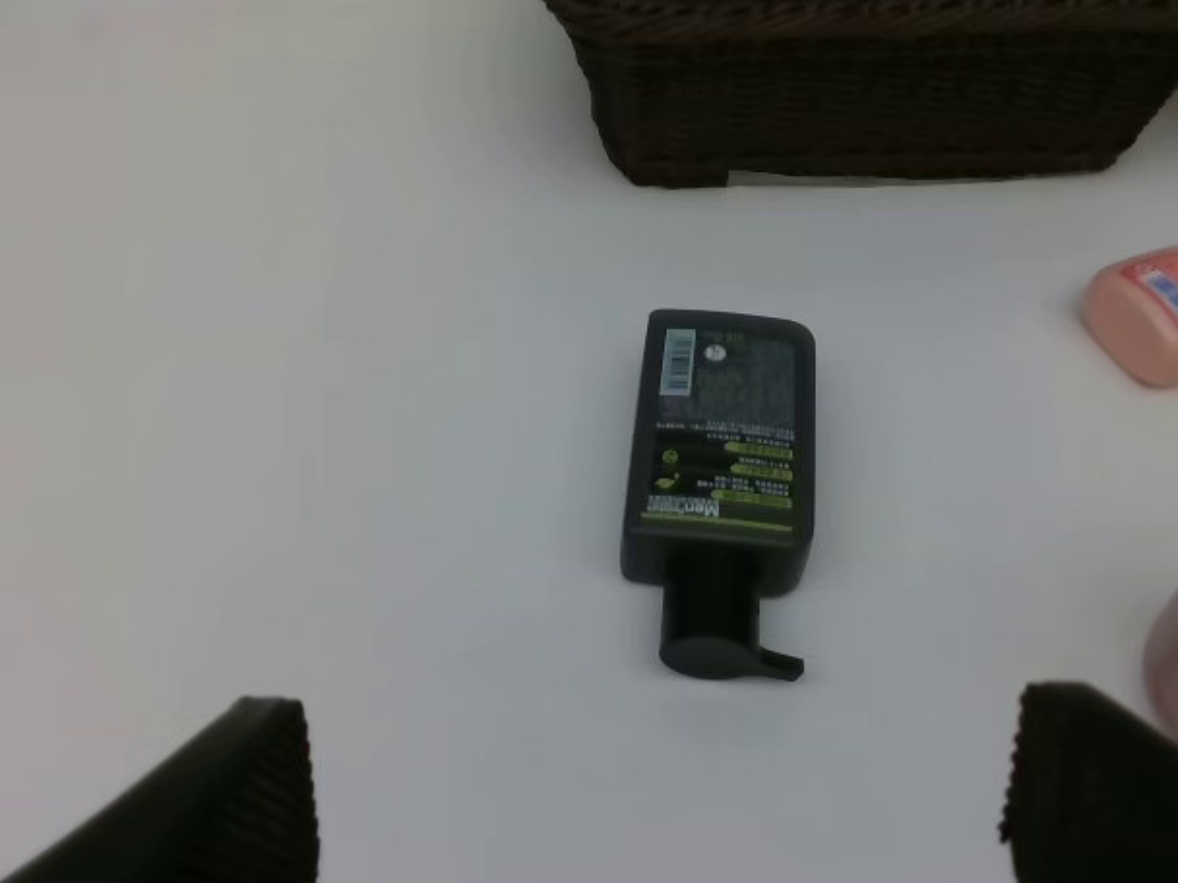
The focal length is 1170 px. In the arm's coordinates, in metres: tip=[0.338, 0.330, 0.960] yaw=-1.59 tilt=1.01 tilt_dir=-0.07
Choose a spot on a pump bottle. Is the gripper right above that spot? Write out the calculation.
Pump bottle: at (719, 463)
Going straight down, the gripper lands: below the image
Error right in the image ≈ 0.045 m
Error up in the image ≈ 0.176 m
Image right, in the arm's axes = (cos(yaw), sin(yaw)) = (cos(-1.59), sin(-1.59)) = (-0.019, -1.000)
Image up, in the arm's axes = (-sin(yaw), cos(yaw)) = (1.000, -0.019)
Move = error right × image right + error up × image up = 0.045 × (-0.019, -1.000) + 0.176 × (1.000, -0.019) = (0.175, -0.048) m
Goal = tip + move = (0.338, 0.330) + (0.175, -0.048) = (0.513, 0.282) m
Length of the move = √(0.175² + (-0.048)²) = 0.181 m
Lined up (within 0.02 m)? 0.181 ≥ 0.02, so no
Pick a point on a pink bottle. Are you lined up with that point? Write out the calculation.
Pink bottle: at (1173, 308)
Going straight down, the gripper lands: below the image
Error right in the image ≈ 0.219 m
Error up in the image ≈ 0.246 m
Image right, in the arm's axes = (cos(yaw), sin(yaw)) = (cos(-1.59), sin(-1.59)) = (-0.019, -1.000)
Image up, in the arm's axes = (-sin(yaw), cos(yaw)) = (1.000, -0.019)
Move = error right × image right + error up × image up = 0.219 × (-0.019, -1.000) + 0.246 × (1.000, -0.019) = (0.242, -0.224) m
Goal = tip + move = (0.338, 0.330) + (0.242, -0.224) = (0.580, 0.106) m
Length of the move = √(0.242² + (-0.224)²) = 0.330 m
Lined up (within 0.02 m)? 0.330 ≥ 0.02, so no
